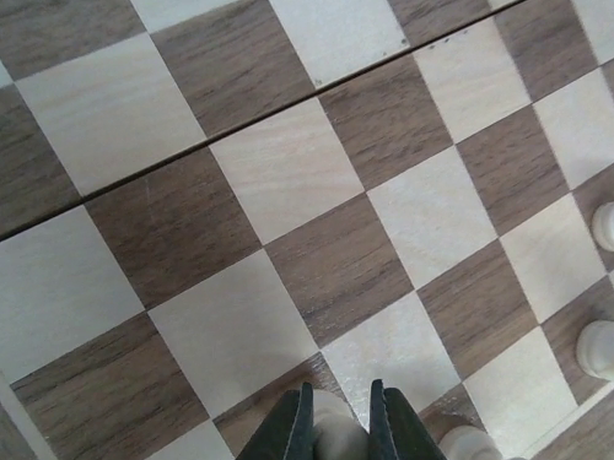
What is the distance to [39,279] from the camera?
4.21 inches

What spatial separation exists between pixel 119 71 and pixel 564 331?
14.0 cm

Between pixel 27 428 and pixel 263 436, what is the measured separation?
0.06 metres

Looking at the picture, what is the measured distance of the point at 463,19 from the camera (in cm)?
13.7

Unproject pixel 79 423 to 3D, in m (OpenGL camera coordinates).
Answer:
(-0.050, -0.042, -0.107)

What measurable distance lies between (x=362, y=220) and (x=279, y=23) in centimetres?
5.4

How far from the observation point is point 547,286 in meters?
0.14

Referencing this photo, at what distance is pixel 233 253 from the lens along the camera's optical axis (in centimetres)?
11.7

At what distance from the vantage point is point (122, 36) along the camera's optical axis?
0.12 meters

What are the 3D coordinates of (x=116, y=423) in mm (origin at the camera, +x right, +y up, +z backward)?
(-43, -43, -108)

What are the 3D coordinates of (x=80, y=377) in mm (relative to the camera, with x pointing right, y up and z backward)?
(-50, -32, -107)

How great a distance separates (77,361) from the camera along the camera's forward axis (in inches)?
4.23

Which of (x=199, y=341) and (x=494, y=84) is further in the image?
(x=494, y=84)

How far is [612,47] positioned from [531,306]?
89 mm

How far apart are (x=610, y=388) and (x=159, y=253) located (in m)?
0.14

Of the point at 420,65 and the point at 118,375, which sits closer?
the point at 118,375

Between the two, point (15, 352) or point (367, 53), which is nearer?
point (15, 352)

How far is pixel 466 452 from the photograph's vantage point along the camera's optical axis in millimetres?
120

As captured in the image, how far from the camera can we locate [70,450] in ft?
0.35

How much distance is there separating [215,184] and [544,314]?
0.334 feet

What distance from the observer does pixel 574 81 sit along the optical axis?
0.478 ft
